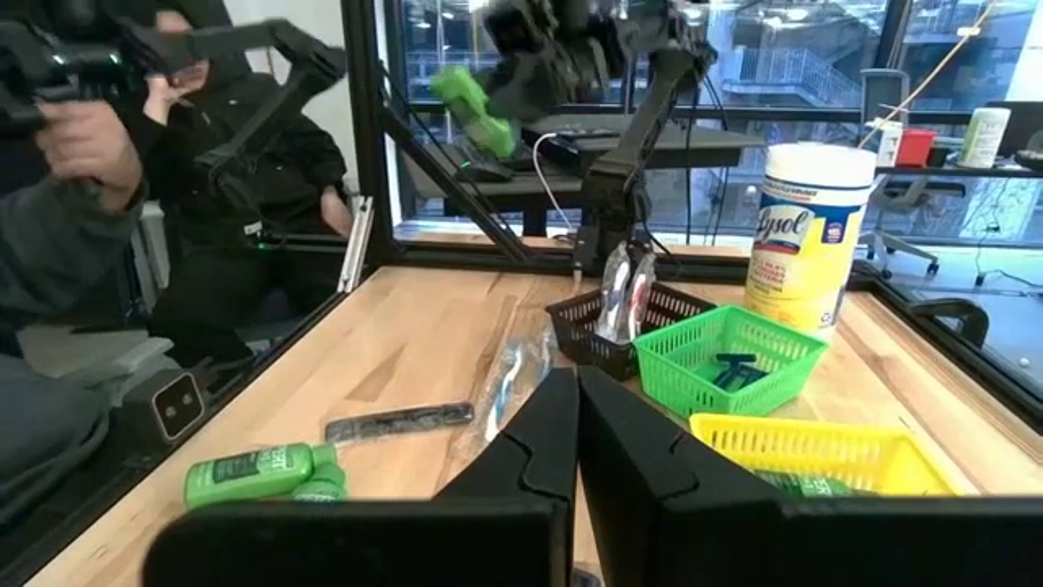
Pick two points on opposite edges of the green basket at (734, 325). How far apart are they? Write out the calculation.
Actual size: about 16.2 cm
Edge pixels: (640, 363), (817, 359)
Apparent size = sqrt((817 - 640)^2 + (363 - 359)^2) = 177 px
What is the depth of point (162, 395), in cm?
42.0
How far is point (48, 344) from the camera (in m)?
2.326
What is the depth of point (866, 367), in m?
0.568
